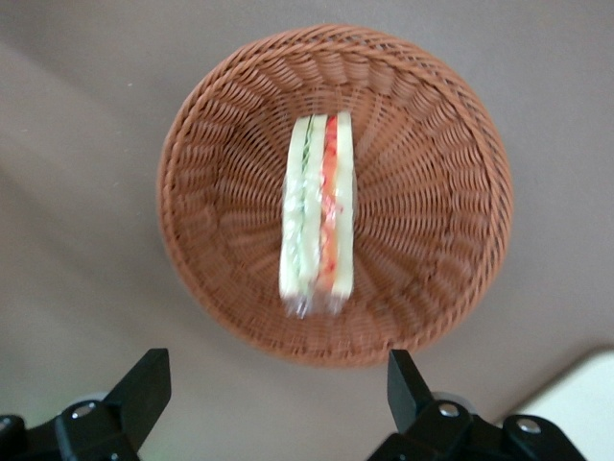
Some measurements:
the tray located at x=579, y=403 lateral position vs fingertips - right 303 millimeters
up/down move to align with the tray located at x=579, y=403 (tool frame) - down 165 millimeters
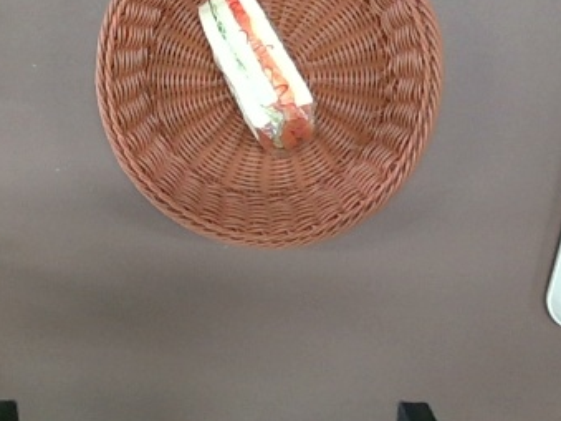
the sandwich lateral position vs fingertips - right 13 millimeters
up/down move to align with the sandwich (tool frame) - up 102 millimeters
